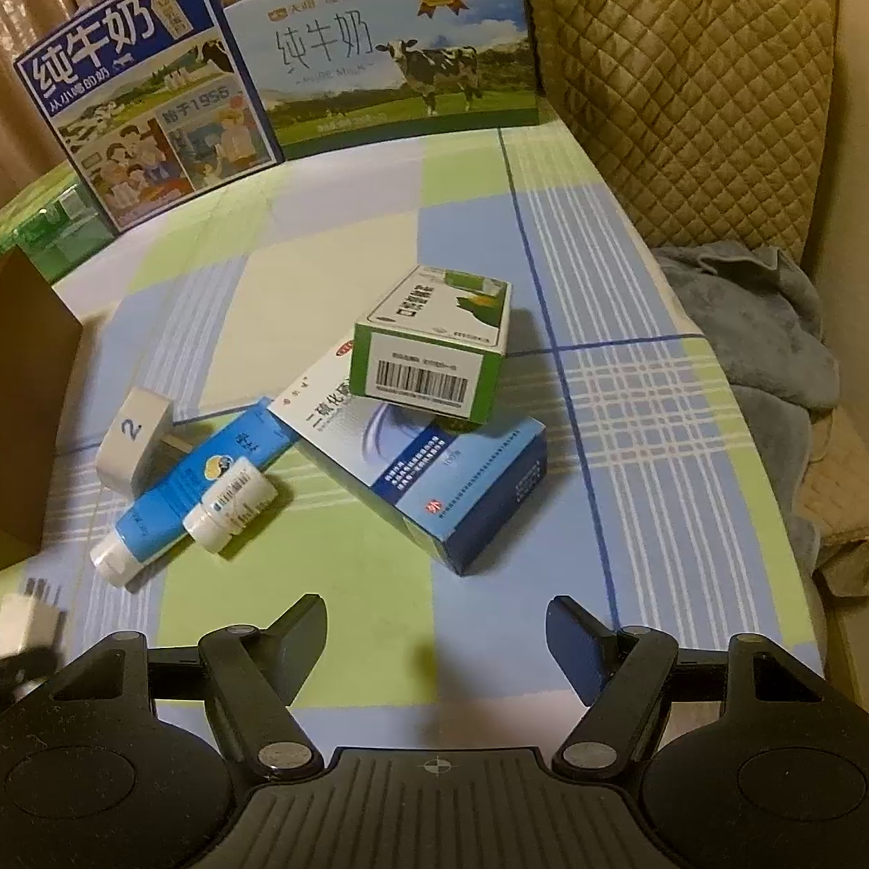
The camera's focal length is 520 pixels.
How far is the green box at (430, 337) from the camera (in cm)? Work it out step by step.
True span ≈ 5.5 cm
Edges: (358, 320), (504, 355)
Span in the image = √((504 − 358)² + (355 − 320)²) = 150 px
Distance from the camera = focal length × true span / span in the image = 520 × 5.5 / 150 = 19.1 cm
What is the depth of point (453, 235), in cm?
34.6
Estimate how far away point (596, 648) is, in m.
0.098
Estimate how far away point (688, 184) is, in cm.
53.3
